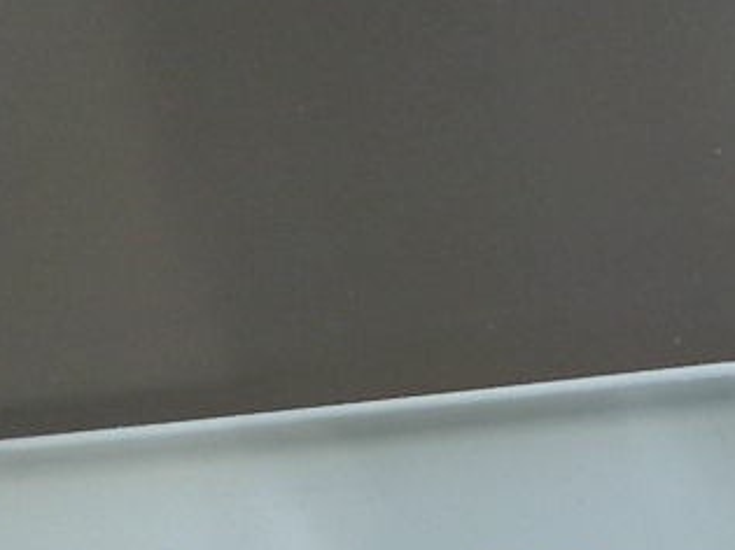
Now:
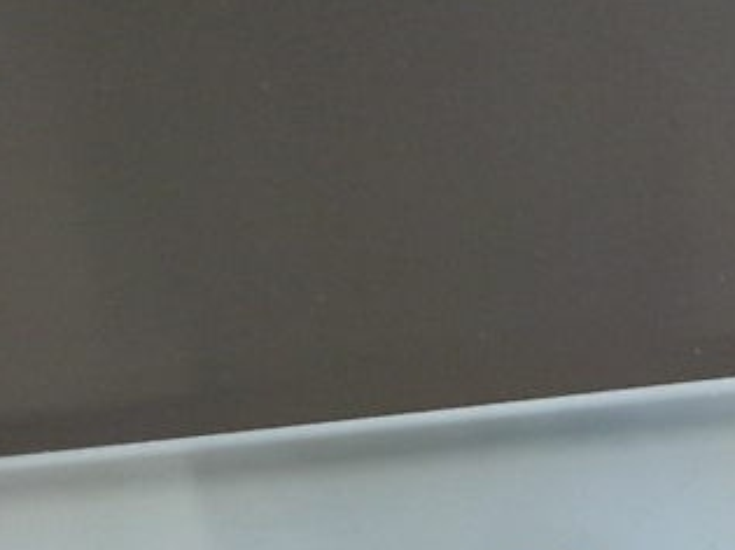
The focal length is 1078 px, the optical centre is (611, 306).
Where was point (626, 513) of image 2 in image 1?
[615, 482]
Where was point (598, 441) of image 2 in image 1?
[590, 419]
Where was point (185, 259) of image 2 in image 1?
[236, 261]
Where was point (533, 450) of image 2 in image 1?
[534, 427]
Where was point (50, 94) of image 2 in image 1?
[120, 119]
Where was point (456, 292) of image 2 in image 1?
[467, 289]
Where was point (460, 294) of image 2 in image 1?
[471, 291]
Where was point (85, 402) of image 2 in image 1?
[153, 384]
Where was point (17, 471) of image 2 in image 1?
[98, 444]
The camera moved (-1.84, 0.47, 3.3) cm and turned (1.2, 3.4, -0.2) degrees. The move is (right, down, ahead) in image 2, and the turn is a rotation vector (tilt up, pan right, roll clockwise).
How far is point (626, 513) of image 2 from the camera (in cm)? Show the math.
In image 1: (615, 482)
Lens distortion: small
Without the rotation = (615, 482) rotated by (-1.2, -3.4, 0.2) degrees = (550, 505)
Shift in x = 550 - 626 = -76 px
Pixels from centre = 550 - 611 = -61 px
Depth = (focal length × move right - pixels from centre × move ahead) / shift = (1078 × (-1.84) - (-61) × 3.3) / (-76) = (-1983.52 - (-201.3)) / (-76) = -1782.22 / (-76) = 23.5 cm
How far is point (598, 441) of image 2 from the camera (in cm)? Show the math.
In image 1: (590, 419)
Lens distortion: small
Without the rotation = (590, 419) rotated by (-1.2, -3.4, 0.2) degrees = (525, 442)
Shift in x = 525 - 598 = -73 px
Pixels from centre = 525 - 611 = -86 px
Depth = (focal length × move right - pixels from centre × move ahead) / shift = (1078 × (-1.84) - (-86) × 3.3) / (-73) = (-1983.52 - (-283.8)) / (-73) = -1699.72 / (-73) = 23.3 cm
